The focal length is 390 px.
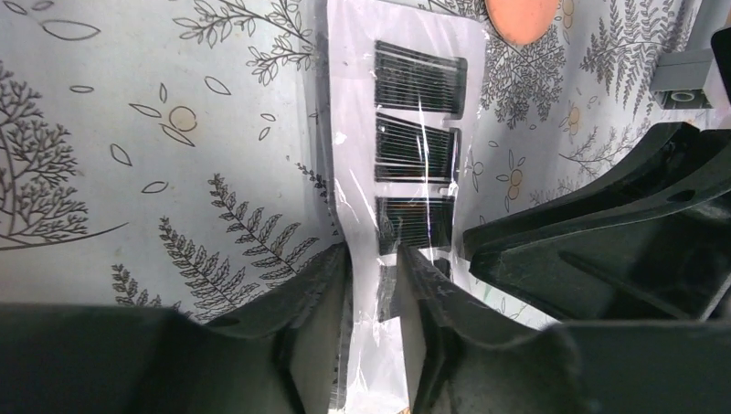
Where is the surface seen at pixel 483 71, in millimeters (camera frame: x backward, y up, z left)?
(-179, 62, -54)

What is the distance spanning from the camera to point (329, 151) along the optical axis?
14.3 cm

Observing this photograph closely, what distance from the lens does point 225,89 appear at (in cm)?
12.0

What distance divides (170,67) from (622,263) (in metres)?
0.17

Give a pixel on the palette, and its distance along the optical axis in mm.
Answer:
[412, 120], 158 mm

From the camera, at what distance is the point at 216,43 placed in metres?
0.12

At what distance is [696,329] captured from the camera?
3.3 cm

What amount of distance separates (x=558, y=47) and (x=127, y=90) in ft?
0.67

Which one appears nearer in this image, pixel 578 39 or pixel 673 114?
pixel 578 39

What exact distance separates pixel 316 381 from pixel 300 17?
0.11 meters

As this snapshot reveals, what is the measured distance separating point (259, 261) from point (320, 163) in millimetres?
41

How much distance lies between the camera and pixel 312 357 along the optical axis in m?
0.09

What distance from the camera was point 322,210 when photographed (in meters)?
0.15

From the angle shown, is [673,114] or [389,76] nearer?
[389,76]

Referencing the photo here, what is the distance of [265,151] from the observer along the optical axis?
130mm

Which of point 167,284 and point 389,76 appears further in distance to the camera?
point 389,76

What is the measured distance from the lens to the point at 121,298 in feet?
0.38

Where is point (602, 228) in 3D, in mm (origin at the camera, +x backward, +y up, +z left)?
(-146, -8, -89)
